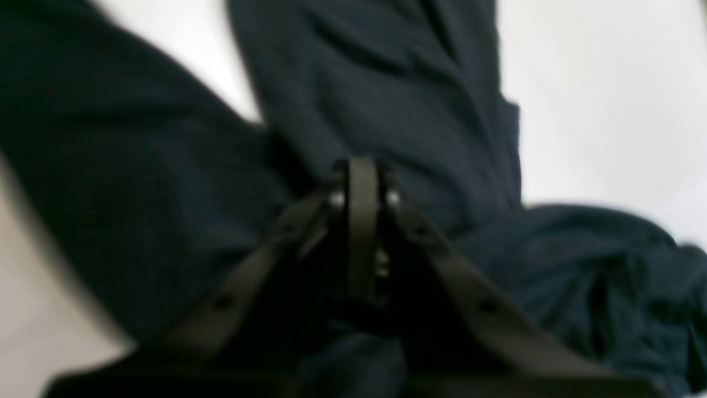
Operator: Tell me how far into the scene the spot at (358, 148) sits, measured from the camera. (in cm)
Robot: Approx. 17.3 centimetres.
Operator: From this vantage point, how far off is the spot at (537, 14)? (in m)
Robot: Approx. 0.249 metres.
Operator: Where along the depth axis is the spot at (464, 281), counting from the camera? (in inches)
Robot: Approx. 2.8 inches.
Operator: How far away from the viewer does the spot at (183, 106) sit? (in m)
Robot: Approx. 0.141 metres.
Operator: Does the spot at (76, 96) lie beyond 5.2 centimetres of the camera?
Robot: Yep.
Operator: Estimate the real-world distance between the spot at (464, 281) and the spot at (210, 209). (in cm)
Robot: Approx. 11.2 centimetres.
